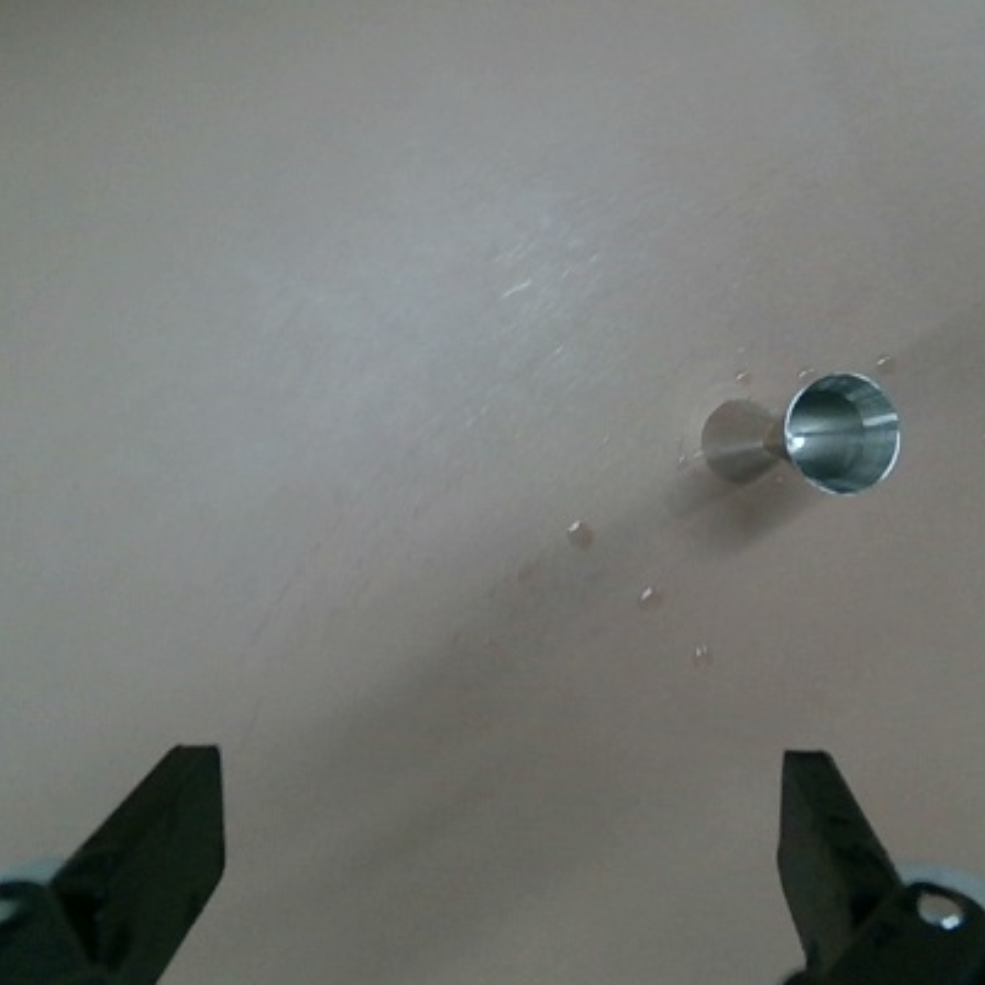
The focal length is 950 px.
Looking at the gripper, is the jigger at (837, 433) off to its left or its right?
right
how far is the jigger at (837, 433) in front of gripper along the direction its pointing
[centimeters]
22.6
